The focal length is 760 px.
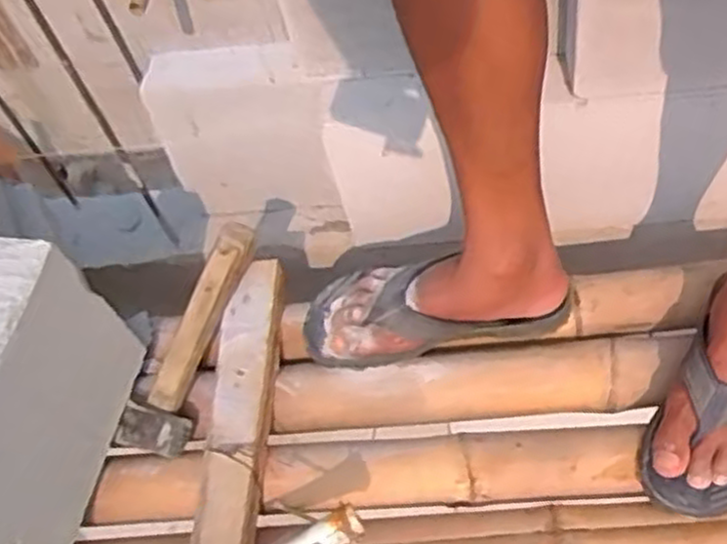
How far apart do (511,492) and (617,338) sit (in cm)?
17.8

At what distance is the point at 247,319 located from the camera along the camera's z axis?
74.9cm

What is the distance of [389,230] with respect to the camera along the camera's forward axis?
0.93 m

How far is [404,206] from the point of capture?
902 millimetres

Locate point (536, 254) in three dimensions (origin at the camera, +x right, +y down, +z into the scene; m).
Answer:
(0.156, -0.015, 0.662)

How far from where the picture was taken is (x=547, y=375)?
27.43 inches

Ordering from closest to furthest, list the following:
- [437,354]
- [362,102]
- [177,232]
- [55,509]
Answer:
[55,509] < [437,354] < [362,102] < [177,232]

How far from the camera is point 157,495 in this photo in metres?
0.72

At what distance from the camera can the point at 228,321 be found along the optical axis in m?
0.75

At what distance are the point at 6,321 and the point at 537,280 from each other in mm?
419

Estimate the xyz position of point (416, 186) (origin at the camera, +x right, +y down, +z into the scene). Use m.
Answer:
(0.065, -0.098, 0.879)

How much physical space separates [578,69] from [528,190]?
20.2 centimetres

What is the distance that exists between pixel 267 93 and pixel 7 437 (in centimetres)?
46.1

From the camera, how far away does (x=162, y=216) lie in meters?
1.00

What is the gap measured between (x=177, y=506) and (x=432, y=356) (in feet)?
0.89

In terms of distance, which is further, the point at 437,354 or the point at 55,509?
the point at 437,354

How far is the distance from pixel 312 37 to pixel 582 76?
0.28 m

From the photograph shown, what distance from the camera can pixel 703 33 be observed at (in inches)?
27.28

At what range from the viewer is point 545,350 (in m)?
0.71

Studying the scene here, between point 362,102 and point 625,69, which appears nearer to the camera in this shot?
point 625,69

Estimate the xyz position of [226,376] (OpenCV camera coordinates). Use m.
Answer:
(-0.119, 0.096, 0.711)

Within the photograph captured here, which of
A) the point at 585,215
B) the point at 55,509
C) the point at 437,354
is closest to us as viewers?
the point at 55,509
